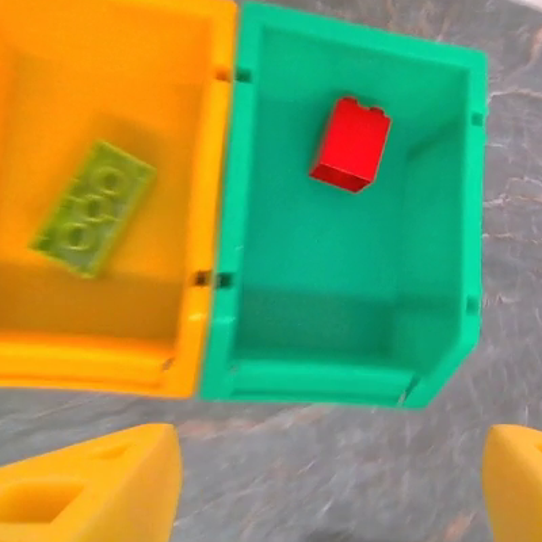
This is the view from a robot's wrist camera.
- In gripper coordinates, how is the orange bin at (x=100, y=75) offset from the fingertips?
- 12.6 centimetres to the left; 3.3 centimetres up; 23.0 centimetres forward
